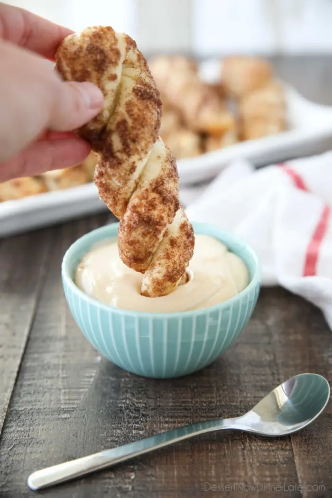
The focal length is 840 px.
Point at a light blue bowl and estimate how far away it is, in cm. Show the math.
Pixel: (160, 329)
Edges: (73, 316), (247, 320)
Span in pixels = sqrt((247 - 73)^2 + (320 - 316)^2) = 174 px
Physical span: about 8.7 cm
Distance = focal length * physical span / span in pixels = 840 * 8.7 / 174 = 42.0 cm
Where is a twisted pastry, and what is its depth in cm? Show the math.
Pixel: (131, 156)
Edges: (96, 26), (171, 291)
Span in pixels = sqrt((171 - 96)^2 + (291 - 26)^2) = 275 px
Physical span: about 12.9 cm
Distance = focal length * physical span / span in pixels = 840 * 12.9 / 275 = 39.4 cm
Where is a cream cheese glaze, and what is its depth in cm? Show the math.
Pixel: (187, 297)
Edges: (74, 281), (248, 278)
Span in pixels = sqrt((248 - 74)^2 + (281 - 278)^2) = 174 px
Physical span: about 8.9 cm
Distance = focal length * physical span / span in pixels = 840 * 8.9 / 174 = 43.0 cm
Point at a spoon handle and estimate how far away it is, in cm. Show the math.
Pixel: (119, 455)
Edges: (28, 483), (229, 420)
Span in pixels = sqrt((229 - 28)^2 + (483 - 420)^2) = 211 px
Physical span: about 9.8 cm
Distance = focal length * physical span / span in pixels = 840 * 9.8 / 211 = 39.0 cm
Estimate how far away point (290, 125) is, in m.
0.77
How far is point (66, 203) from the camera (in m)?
0.61
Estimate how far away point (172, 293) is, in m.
0.42
